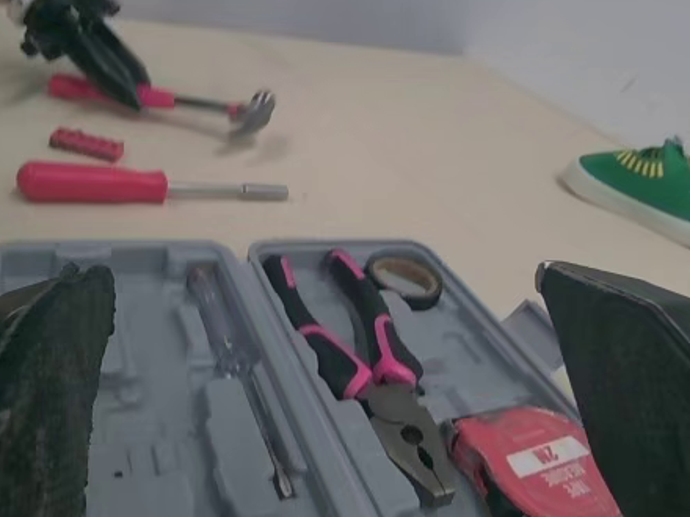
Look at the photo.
**Question:** Which is nearer in depth, pixel (152, 331) or pixel (55, 466)?
**Answer:** pixel (55, 466)

**Question:** Which is nearer in depth, pixel (364, 276) or pixel (170, 151)?
**Answer:** pixel (364, 276)

**Question:** Which is nearer in depth, pixel (469, 392) or pixel (455, 267)?
**Answer:** pixel (469, 392)

**Question:** Estimate the distance from the camera to pixel (654, 390). (in cm) Number only.
**Answer:** 7.5

**Question:** How far is pixel (455, 267) away from pixel (55, 466) (cm)? Number only.
**Answer:** 35.7

**Question:** Measure how far pixel (469, 392) and pixel (654, 390) are from each other. (in cm) Number only.
**Answer:** 22.1

